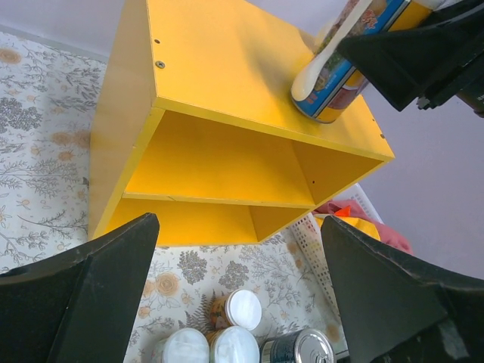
**Question:** Reading this photo left to right like a line of text, which comes first, the plastic lid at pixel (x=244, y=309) or the tall can at pixel (x=338, y=85)?
**Answer:** The plastic lid.

**Question:** If the tall can at pixel (x=338, y=85) and the plastic lid were lined up directly in front of the lens without changing how far each is from it, which would be at least partly hidden, the plastic lid or the tall can at pixel (x=338, y=85)?
**Answer:** The plastic lid.

**Question:** In a depth map where nearer surfaces are rendered brighter, which of the plastic lid or the tall can at pixel (x=338, y=85) would appear brighter?
**Answer:** The tall can.

**Question:** In the image, which direction should the plastic lid be nudged to increase its distance from the tall can at pixel (x=338, y=85), left or right?
**Answer:** Left.

**Question:** After trading the spots of the grey-lidded can at pixel (x=306, y=345) and the white-lidded can at pixel (x=187, y=345), which way would the white-lidded can at pixel (x=187, y=345) have moved in the picture, left or right?
**Answer:** Right.

